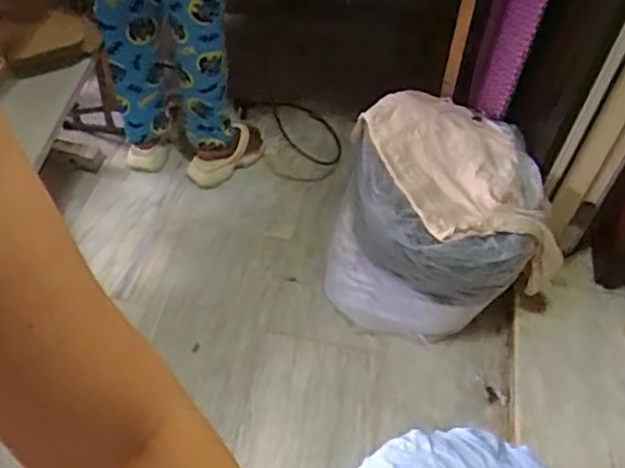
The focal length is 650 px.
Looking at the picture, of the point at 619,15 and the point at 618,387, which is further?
the point at 618,387

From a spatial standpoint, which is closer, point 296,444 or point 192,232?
point 296,444

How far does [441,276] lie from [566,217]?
0.426 metres

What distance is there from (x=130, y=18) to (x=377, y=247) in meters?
0.889

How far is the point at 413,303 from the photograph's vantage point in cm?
153.2

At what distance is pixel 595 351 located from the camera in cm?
158.3

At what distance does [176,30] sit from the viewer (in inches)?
63.77

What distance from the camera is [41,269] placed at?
0.887 feet

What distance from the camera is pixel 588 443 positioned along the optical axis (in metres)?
1.439

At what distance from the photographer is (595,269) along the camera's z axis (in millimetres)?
1816

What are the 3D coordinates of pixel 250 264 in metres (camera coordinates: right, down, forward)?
(-0.168, 0.082, 1.774)

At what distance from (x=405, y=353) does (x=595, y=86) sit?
2.454ft

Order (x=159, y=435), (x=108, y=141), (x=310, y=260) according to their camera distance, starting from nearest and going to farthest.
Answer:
(x=159, y=435), (x=310, y=260), (x=108, y=141)

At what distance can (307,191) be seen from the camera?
1935 millimetres

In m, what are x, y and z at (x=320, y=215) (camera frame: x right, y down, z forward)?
(0.022, -0.051, 1.789)

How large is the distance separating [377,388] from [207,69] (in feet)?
2.944

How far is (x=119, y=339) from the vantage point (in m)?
0.323

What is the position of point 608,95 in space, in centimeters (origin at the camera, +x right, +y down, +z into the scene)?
(64.8, -30.5, 142.5)

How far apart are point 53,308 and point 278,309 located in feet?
4.660

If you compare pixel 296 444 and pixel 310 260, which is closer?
pixel 296 444

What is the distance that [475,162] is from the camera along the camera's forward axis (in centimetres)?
152.7

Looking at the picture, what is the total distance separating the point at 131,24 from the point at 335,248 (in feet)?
2.607

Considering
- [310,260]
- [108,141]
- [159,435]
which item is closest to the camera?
[159,435]
